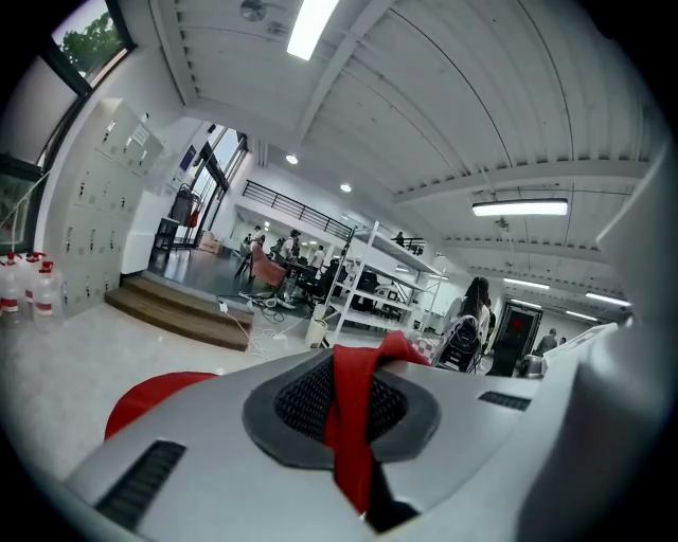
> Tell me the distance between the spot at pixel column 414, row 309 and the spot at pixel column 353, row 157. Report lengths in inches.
105.8 inches
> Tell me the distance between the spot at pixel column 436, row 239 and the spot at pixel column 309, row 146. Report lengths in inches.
125.8 inches
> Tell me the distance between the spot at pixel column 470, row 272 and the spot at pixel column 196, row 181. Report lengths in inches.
308.3 inches
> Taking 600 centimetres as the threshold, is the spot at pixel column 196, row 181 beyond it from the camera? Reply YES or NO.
NO
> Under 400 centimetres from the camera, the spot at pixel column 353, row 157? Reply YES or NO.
YES
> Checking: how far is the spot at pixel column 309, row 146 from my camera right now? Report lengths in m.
1.899 metres
